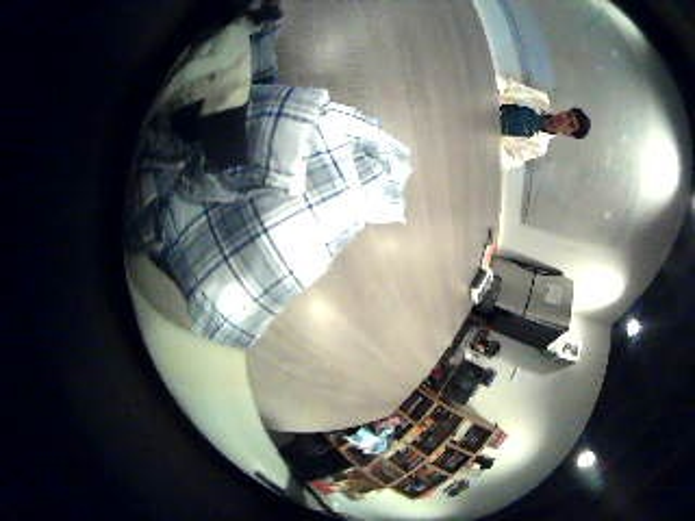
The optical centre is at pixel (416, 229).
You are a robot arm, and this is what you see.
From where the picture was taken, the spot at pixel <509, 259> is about 214.7 cm away.
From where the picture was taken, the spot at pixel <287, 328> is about 14.4 cm away.
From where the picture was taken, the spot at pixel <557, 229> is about 149.1 cm away.
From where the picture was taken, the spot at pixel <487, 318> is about 198.0 cm away.
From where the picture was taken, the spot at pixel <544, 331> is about 146.2 cm away.
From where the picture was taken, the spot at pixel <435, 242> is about 36.1 cm away.
